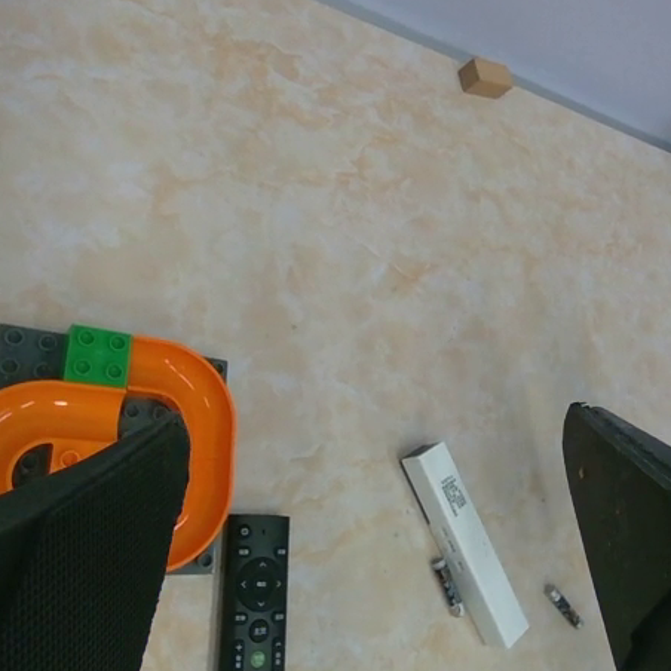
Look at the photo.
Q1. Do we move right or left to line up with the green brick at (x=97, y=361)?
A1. Looks like left.

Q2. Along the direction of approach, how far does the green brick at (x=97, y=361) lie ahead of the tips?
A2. 5.1 inches or so.

